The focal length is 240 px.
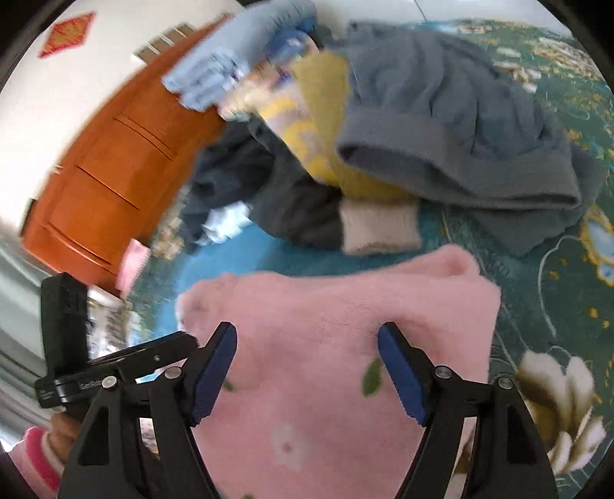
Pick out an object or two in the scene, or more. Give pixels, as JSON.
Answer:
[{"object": "orange wooden cabinet", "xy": [108, 180]}]

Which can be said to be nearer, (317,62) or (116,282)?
(317,62)

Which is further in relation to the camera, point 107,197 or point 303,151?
point 107,197

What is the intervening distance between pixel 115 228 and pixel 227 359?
0.95m

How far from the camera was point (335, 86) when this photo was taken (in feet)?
0.61

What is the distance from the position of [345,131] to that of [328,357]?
0.16 metres

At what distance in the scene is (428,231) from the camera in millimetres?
201

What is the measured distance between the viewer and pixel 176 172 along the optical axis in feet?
2.79

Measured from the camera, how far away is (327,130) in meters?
0.21

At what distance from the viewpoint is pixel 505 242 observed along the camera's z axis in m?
0.14

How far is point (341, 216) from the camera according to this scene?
0.24 m

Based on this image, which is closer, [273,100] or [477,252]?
[477,252]

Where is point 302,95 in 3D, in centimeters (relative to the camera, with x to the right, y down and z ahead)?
(-0.4, -19.6, 22.4)

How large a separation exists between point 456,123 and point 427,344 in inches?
6.49

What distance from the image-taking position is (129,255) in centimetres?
73.8

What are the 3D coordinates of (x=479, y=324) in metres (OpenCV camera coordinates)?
(0.094, 0.033, 0.100)

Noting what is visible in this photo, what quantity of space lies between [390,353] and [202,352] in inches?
3.19

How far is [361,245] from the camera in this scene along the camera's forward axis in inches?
8.51
